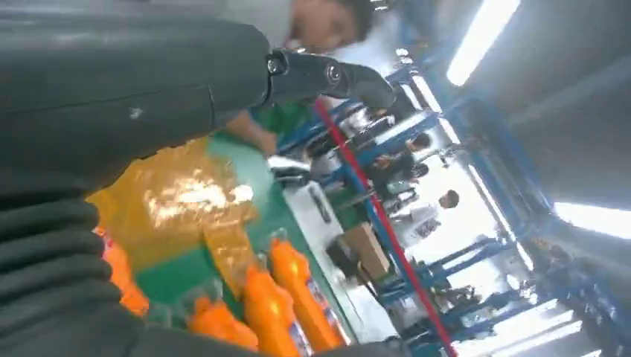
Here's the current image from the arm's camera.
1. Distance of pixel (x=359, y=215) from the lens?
231 cm
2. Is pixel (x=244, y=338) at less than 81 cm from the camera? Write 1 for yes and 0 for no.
1
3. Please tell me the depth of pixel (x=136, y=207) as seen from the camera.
38 cm
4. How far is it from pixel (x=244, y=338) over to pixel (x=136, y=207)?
20 cm
